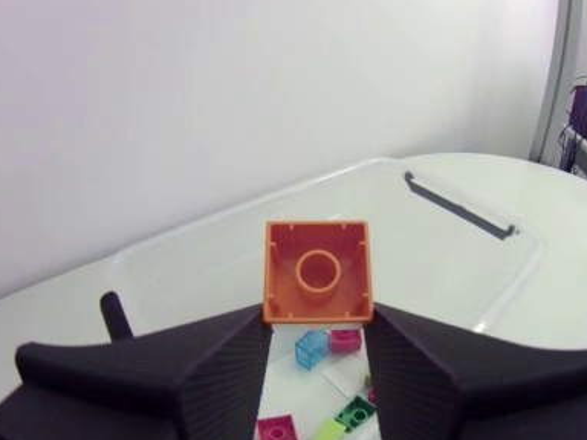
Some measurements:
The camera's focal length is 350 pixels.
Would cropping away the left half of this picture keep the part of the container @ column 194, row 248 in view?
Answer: no
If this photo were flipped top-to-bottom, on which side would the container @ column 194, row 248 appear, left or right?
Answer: left
